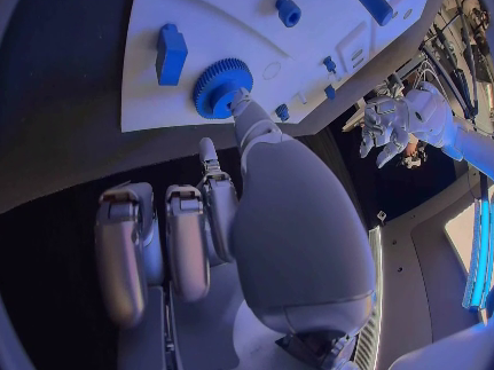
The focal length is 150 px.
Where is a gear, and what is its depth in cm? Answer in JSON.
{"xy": [220, 86], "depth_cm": 12.5}
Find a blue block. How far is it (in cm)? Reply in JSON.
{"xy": [170, 54], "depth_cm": 6.5}
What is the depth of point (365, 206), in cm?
209.8
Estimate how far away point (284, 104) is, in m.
0.251
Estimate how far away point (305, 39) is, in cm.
12.3
